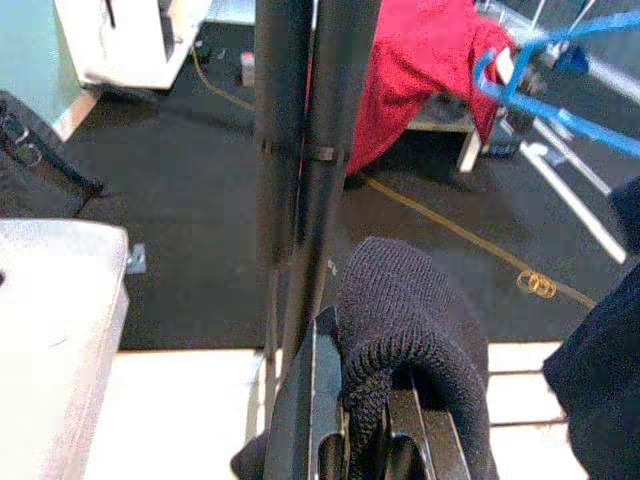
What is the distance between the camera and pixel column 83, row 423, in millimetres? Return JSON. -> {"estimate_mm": 527}
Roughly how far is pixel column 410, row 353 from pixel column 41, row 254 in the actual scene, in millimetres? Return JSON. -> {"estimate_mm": 773}
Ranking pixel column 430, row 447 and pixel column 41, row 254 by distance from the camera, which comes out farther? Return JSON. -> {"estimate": "pixel column 41, row 254"}
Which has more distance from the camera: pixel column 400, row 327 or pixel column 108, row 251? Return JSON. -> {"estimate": "pixel column 108, row 251"}
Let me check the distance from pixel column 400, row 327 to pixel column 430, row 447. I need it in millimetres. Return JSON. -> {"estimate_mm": 19}
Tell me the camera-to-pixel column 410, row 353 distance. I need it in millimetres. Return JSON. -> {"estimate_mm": 68}
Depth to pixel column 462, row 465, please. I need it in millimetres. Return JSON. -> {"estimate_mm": 65}
